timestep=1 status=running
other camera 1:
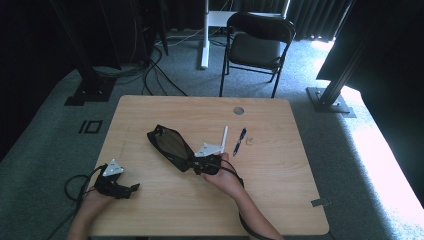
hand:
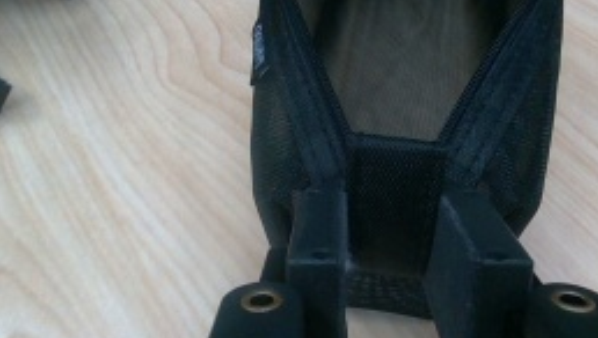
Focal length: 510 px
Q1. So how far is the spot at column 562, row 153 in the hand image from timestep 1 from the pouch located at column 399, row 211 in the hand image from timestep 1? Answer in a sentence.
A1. I get 13.2 centimetres.

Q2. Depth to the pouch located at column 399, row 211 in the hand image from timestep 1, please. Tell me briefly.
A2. Depth: 9.4 centimetres.

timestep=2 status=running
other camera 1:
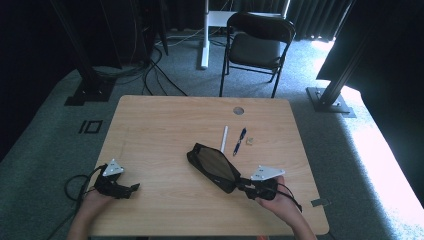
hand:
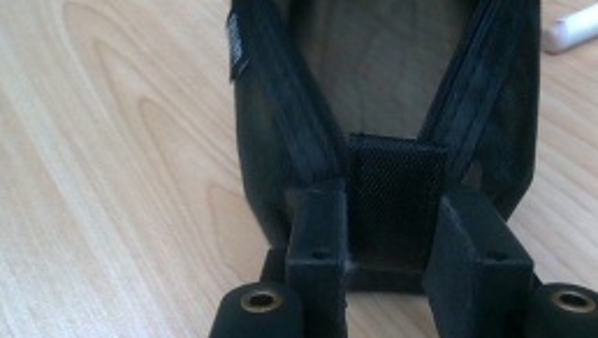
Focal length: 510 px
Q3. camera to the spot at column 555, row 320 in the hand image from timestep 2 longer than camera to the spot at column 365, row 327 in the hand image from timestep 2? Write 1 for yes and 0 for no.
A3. 0

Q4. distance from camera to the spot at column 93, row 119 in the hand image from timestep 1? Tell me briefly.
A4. Close to 22.9 centimetres.

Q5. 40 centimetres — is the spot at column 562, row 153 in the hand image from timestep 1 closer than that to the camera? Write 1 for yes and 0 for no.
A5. 1

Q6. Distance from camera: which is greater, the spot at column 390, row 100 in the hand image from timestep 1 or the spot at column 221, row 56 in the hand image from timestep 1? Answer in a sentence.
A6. That's the spot at column 221, row 56 in the hand image from timestep 1.

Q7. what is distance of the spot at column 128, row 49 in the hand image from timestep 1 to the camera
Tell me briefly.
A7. Somewhere near 26.0 centimetres.

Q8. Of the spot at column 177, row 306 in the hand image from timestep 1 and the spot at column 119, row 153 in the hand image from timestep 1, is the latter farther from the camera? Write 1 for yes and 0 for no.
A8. 1

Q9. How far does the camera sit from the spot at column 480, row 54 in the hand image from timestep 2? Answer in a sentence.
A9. I'd estimate 10.4 centimetres.

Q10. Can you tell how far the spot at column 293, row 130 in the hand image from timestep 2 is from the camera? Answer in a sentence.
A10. Its depth is about 10.3 centimetres.

